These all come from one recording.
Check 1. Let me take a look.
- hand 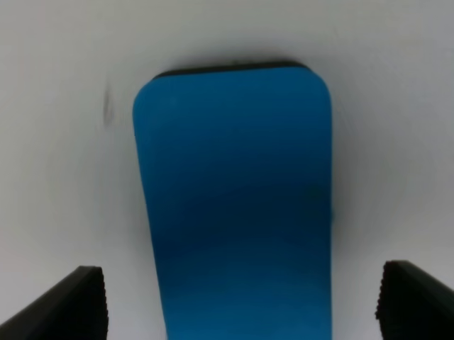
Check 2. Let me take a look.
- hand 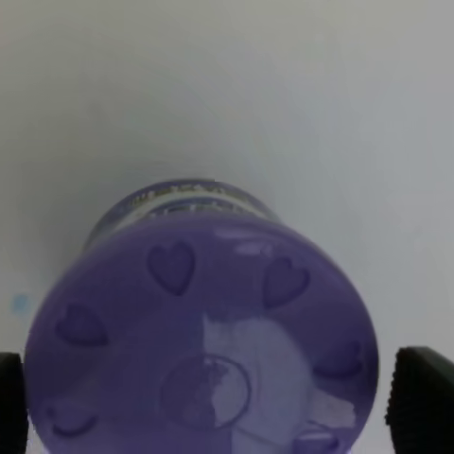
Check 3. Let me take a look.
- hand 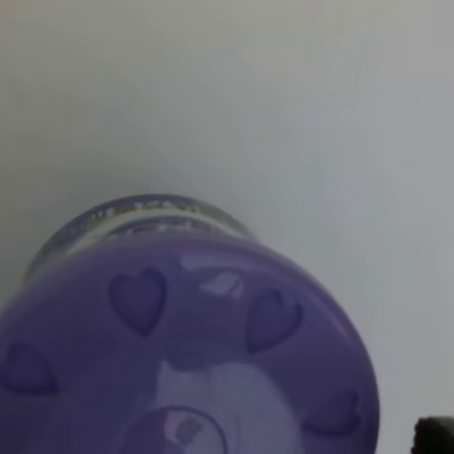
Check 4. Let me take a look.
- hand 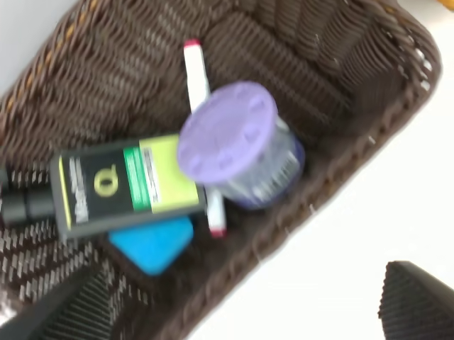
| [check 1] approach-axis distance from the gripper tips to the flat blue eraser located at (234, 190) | 0.01 metres |
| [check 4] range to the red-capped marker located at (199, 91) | 0.32 metres |
